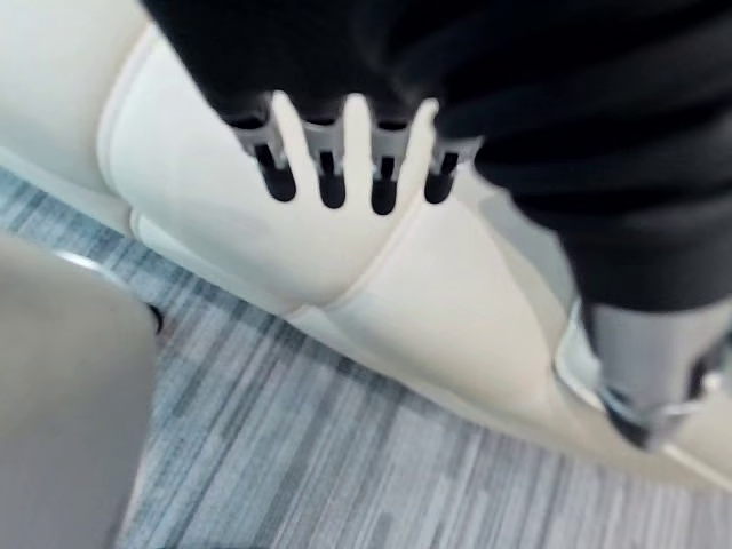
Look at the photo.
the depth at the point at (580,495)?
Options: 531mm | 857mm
857mm

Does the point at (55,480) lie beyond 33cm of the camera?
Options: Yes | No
No

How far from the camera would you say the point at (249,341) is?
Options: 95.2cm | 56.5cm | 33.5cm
56.5cm

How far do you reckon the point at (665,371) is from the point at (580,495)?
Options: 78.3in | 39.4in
39.4in

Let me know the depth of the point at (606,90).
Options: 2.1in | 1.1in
2.1in

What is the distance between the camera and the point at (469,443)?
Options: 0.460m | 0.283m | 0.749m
0.749m

